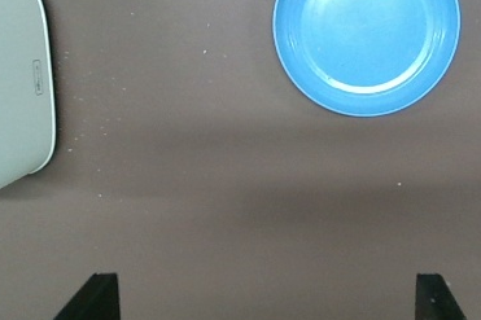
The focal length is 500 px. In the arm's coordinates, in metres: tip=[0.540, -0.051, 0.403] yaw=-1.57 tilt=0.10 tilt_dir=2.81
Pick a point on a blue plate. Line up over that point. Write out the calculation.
Blue plate: pixel (368, 21)
Going straight down, the gripper lands at: (303, 84)
Error right in the picture ~ 0.071 m
Error up in the picture ~ 0.067 m
Picture right, in the arm's axes = (cos(yaw), sin(yaw)) = (cos(-1.57), sin(-1.57)) = (0.001, -1.000)
Picture up, in the arm's axes = (-sin(yaw), cos(yaw)) = (1.000, 0.001)
Move = error right * picture right + error up * picture up = 0.071 * (0.001, -1.000) + 0.067 * (1.000, 0.001) = (0.067, -0.071) m
Target = tip + move = (0.540, -0.051) + (0.067, -0.071) = (0.607, -0.122) m
Distance to move = sqrt(0.067**2 + (-0.071)**2) = 0.098 m
Lined up to begin with (within 0.02 m)? 0.098 >= 0.02, so no
